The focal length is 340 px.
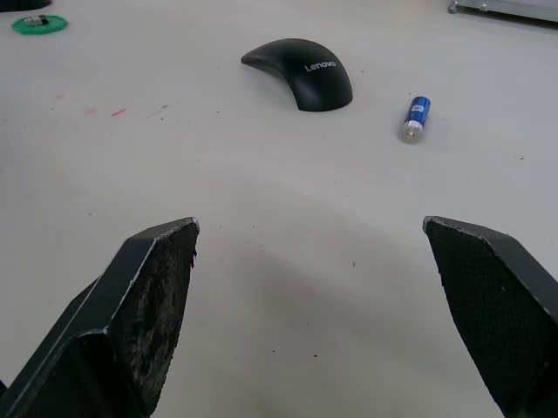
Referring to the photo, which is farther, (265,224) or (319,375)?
(265,224)

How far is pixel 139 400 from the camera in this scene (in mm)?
63

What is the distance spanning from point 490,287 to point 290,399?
0.226 feet

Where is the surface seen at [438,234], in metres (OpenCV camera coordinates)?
(0.044, 0.008, 0.095)

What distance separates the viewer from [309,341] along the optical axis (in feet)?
0.418

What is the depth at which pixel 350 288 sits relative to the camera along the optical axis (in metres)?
0.144

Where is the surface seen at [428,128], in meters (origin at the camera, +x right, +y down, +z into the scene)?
(0.107, -0.056, 0.242)

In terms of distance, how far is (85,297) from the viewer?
0.060 m

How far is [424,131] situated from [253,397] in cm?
20.9

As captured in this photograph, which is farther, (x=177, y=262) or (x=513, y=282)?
(x=177, y=262)

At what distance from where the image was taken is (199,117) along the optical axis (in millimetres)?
243

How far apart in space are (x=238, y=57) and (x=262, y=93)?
70mm

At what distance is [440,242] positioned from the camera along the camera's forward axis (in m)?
0.093

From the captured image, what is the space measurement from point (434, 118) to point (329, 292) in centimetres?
17.6

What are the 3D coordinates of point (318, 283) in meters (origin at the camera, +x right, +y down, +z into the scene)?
(0.017, 0.033, 0.148)

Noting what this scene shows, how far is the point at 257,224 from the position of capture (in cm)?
17.3

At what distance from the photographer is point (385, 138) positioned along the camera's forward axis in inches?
9.12

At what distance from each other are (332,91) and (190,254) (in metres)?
0.195

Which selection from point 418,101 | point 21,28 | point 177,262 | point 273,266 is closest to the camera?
point 177,262

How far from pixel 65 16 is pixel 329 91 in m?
0.340

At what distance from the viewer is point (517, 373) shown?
0.207 ft

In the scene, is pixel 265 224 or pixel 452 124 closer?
pixel 265 224

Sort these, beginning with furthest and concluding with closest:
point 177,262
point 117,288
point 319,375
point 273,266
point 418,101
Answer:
point 418,101, point 273,266, point 319,375, point 177,262, point 117,288
